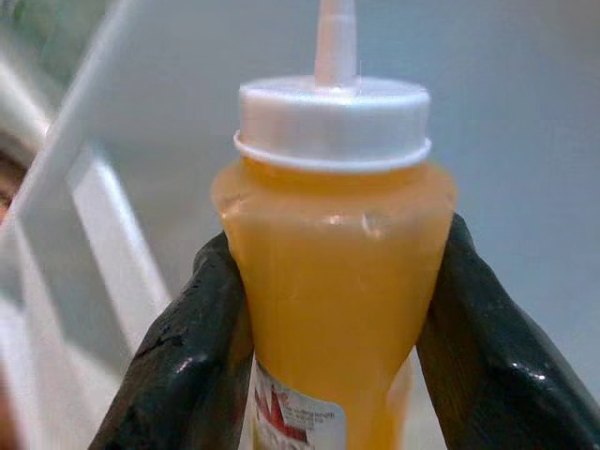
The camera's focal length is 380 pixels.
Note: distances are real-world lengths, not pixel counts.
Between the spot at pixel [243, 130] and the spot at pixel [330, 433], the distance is 0.064m.
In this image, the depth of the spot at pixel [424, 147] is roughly 0.072m.
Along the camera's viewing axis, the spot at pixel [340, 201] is 0.061m out.
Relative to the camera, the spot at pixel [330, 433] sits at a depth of 0.078m.
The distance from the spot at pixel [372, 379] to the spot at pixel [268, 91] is 0.058m.
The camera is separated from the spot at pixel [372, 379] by 0.074m.
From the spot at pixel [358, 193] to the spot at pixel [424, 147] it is 0.020m.
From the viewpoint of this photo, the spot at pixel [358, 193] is 0.061m away.
